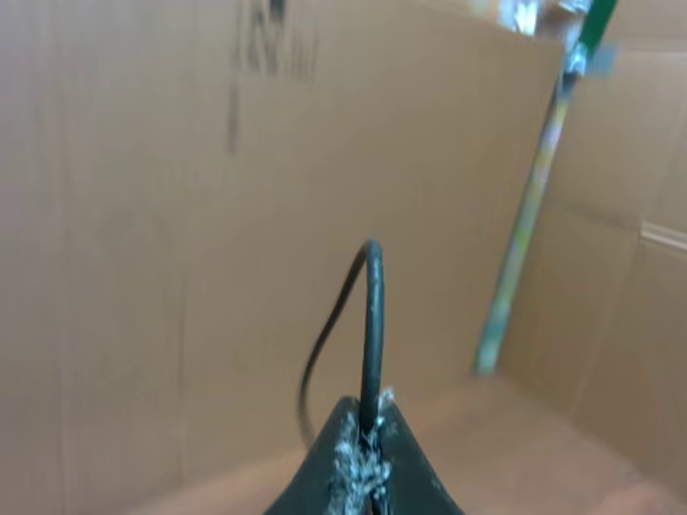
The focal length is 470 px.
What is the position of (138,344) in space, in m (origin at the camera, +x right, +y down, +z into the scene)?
(-0.243, 0.103, 0.567)

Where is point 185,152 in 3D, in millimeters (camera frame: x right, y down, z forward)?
(-166, -111, 501)

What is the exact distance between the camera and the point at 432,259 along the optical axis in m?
0.824

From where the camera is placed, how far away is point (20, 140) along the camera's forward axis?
42.2 centimetres

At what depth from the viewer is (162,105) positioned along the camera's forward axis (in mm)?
470

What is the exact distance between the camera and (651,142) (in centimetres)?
77.0

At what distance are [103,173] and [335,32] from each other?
29.8cm

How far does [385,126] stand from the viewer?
640 mm

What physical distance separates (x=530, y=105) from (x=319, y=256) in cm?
48.2

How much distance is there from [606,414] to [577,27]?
75.6 centimetres

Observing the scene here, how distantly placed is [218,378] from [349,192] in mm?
318

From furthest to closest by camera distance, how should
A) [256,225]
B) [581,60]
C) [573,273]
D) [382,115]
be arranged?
1. [573,273]
2. [581,60]
3. [382,115]
4. [256,225]

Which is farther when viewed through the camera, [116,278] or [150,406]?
[150,406]

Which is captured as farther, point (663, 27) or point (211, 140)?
point (663, 27)

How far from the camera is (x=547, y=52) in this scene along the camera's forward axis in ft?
2.580

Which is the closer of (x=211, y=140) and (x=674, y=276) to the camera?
(x=211, y=140)

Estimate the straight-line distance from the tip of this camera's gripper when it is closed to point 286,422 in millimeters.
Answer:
733

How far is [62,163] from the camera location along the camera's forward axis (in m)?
0.445

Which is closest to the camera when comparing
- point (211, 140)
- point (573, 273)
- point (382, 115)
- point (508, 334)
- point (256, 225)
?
point (211, 140)

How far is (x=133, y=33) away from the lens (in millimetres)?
433

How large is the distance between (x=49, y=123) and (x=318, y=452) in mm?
463

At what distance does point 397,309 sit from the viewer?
0.825 m

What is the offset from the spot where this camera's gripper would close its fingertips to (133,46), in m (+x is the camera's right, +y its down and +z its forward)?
(-0.197, -0.227, 0.341)

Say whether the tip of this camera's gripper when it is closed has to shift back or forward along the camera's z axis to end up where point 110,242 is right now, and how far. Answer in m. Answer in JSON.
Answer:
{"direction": "forward", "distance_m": 0.403}

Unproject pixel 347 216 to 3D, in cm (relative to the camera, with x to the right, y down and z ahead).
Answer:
(0.6, -5.8, 66.6)

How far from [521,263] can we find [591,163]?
265 millimetres

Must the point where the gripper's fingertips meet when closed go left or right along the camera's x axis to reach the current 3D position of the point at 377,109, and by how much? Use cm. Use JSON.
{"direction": "right", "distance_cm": 4.0}
